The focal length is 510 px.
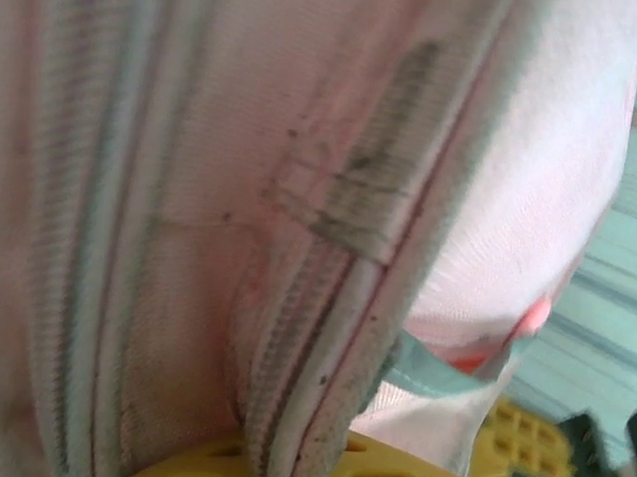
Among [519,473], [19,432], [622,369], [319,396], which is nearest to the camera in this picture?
[319,396]

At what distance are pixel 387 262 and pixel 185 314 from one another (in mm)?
34

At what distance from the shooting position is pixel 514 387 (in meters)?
0.777

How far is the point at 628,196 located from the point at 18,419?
79.9 centimetres

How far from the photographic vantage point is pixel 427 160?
63mm

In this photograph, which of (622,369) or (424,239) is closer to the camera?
(424,239)

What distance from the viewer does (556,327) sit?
0.752 m

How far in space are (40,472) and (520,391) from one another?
2.604 feet

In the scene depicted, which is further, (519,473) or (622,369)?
(622,369)

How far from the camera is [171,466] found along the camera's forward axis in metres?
0.072

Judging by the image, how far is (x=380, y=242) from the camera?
62 millimetres

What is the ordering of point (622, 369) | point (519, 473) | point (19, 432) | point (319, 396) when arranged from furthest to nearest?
point (622, 369) → point (519, 473) → point (19, 432) → point (319, 396)

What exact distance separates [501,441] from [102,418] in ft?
0.699

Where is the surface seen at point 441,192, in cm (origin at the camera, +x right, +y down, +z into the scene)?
(1.5, -0.5, 6.3)

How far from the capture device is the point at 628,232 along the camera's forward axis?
716mm

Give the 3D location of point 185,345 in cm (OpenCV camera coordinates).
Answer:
(-2.1, 1.7, 7.8)

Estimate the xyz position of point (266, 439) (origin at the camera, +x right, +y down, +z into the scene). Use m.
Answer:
(-0.007, 0.026, 0.065)

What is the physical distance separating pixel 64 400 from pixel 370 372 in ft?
0.154

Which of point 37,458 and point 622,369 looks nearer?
point 37,458

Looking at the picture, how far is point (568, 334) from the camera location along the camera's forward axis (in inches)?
29.27

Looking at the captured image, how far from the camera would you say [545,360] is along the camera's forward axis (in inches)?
29.80

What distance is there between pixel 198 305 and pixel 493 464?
198 millimetres

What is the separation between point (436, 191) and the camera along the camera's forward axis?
0.063 meters
